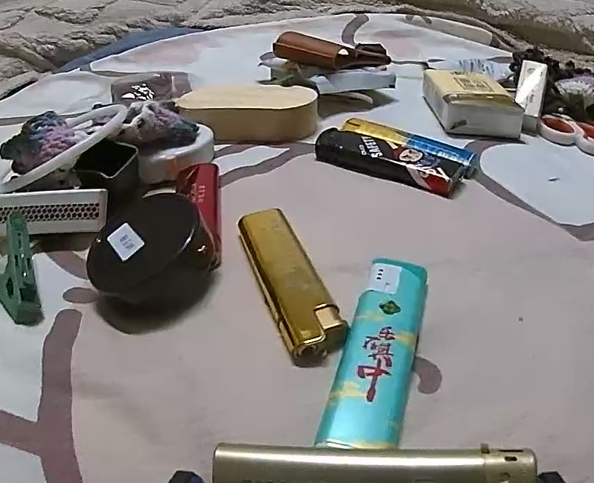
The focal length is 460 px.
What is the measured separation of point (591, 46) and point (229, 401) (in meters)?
0.58

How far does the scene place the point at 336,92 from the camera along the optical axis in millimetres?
291

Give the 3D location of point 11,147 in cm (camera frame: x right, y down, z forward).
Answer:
(-13.4, -5.3, 18.4)

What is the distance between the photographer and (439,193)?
8.56 inches

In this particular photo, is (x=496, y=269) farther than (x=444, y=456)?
Yes

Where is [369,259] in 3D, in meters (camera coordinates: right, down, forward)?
(0.028, 0.007, 0.180)

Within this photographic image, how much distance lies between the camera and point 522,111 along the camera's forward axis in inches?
10.54

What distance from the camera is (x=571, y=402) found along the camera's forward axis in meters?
0.12

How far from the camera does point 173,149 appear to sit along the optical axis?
0.797 feet

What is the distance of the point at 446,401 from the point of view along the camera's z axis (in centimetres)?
12.3

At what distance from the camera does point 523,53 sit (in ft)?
1.05

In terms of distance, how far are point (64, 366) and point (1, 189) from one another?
10.7 centimetres

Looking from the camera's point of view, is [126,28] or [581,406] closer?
[581,406]

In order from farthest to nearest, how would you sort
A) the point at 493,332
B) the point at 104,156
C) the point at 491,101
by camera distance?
the point at 491,101 > the point at 104,156 > the point at 493,332

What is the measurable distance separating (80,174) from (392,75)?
219 millimetres

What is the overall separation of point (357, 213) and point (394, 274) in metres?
0.05

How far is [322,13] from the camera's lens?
0.49 m
